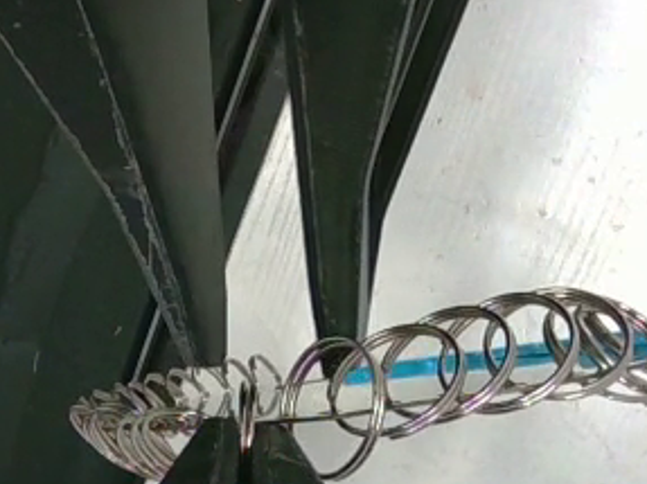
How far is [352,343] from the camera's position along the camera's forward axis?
14.9cm

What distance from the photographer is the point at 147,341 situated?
0.37 meters

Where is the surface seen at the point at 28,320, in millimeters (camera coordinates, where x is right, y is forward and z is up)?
(-127, 372, -34)

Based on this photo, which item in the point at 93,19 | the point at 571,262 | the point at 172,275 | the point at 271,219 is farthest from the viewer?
the point at 271,219

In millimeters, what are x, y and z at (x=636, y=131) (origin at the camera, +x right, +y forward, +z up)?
(113, 333, 39)

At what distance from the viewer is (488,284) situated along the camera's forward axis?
34.1cm

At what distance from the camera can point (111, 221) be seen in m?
0.37

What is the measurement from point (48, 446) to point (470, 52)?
0.24 m

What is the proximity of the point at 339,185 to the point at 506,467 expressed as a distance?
23.7 cm

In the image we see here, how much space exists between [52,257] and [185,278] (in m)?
0.24

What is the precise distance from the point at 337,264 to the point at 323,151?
20 millimetres

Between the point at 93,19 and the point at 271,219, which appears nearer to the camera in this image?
the point at 93,19

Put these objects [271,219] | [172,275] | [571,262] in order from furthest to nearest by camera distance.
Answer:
[271,219] > [571,262] > [172,275]

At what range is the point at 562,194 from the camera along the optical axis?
337 millimetres

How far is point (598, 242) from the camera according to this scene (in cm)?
33.4

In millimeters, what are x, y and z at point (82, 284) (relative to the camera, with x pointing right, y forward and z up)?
(-102, 369, -18)

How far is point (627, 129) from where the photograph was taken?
334 mm

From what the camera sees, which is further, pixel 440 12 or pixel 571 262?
pixel 571 262

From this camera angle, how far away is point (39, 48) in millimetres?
121

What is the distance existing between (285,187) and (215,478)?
9.91 inches

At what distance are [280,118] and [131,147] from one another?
0.759ft

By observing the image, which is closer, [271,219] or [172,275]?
[172,275]

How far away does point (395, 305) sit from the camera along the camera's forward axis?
347 mm
